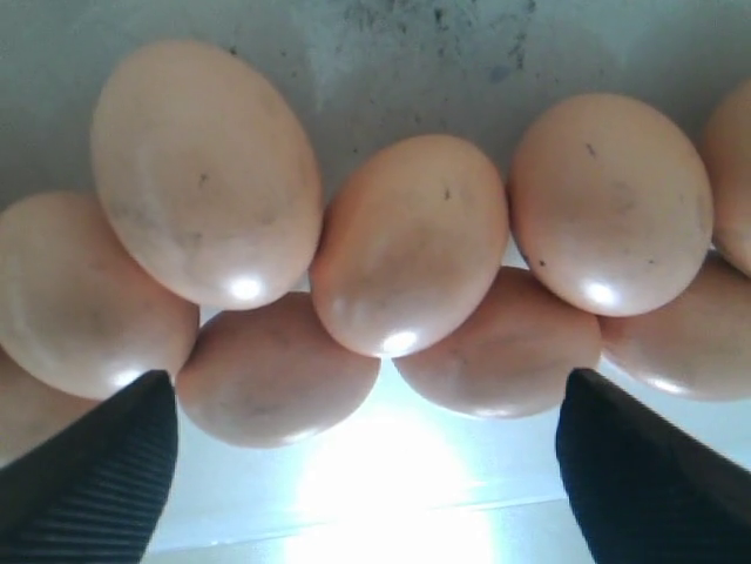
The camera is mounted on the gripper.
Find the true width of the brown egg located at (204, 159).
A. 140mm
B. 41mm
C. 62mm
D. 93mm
B. 41mm
